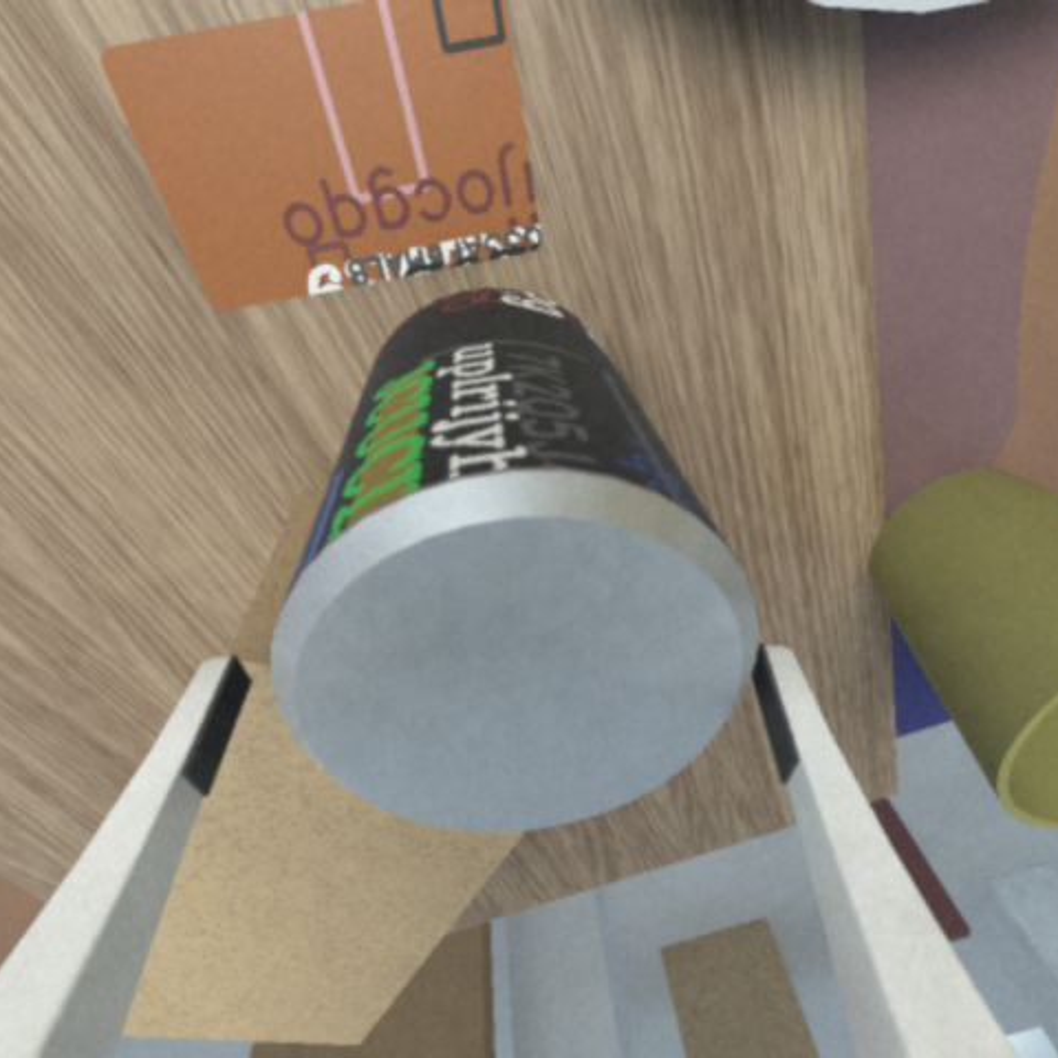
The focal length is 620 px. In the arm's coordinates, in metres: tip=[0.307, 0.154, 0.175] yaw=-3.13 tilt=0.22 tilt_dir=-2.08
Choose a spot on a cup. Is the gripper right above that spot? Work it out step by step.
Cup: pixel (1052, 618)
Going straight down, the gripper lands at: (485, 448)
Error right in the picture: about 0.139 m
Error up in the picture: about -0.026 m
Picture right, in the arm's axes = (cos(yaw), sin(yaw)) = (cos(-3.13), sin(-3.13)) = (-1.000, -0.012)
Picture up, in the arm's axes = (-sin(yaw), cos(yaw)) = (0.012, -1.000)
Move = error right * picture right + error up * picture up = 0.139 * (-1.000, -0.012) + (-0.026) * (0.012, -1.000) = (-0.139, 0.024) m
Goal = tip + move = (0.307, 0.154) + (-0.139, 0.024) = (0.168, 0.178) m
Length of the move = sqrt((-0.139)^2 + 0.024^2) = 0.141 m
Lined up (within 0.02 m)? 0.141 >= 0.02, so no
